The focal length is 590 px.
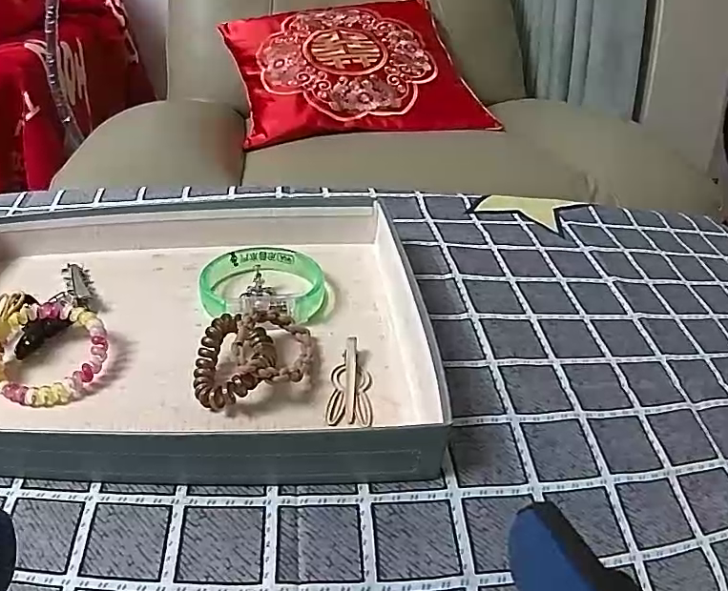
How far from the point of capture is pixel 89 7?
1.236 m

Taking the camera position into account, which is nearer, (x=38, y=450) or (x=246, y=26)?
(x=38, y=450)

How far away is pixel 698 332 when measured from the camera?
1.198 feet

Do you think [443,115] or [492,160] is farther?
[443,115]

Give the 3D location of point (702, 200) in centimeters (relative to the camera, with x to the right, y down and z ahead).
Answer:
(52.0, -15.0, 77.9)

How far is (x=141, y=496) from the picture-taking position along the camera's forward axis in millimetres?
229

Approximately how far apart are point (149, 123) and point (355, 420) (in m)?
0.708

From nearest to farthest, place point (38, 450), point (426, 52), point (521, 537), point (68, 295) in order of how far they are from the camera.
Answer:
point (521, 537) < point (38, 450) < point (68, 295) < point (426, 52)

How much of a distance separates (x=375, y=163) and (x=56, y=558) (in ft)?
2.203

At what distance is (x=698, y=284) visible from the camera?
0.420 metres

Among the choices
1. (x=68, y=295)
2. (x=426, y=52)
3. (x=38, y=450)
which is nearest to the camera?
(x=38, y=450)

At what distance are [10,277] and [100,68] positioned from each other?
1033mm

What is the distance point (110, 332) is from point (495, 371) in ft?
0.718

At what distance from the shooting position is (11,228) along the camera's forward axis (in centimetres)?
37.2

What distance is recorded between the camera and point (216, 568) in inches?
8.05

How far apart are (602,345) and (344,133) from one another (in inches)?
25.13

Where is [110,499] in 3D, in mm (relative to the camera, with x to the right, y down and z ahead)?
(-108, 88, 225)

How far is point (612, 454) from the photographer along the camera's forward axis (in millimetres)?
270

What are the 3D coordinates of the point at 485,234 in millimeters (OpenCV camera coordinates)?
(95, -47, 448)

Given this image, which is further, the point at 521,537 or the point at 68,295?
the point at 68,295

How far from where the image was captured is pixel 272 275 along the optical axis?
1.236 ft

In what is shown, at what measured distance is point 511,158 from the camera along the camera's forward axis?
2.724ft

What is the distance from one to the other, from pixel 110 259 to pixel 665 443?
369 mm
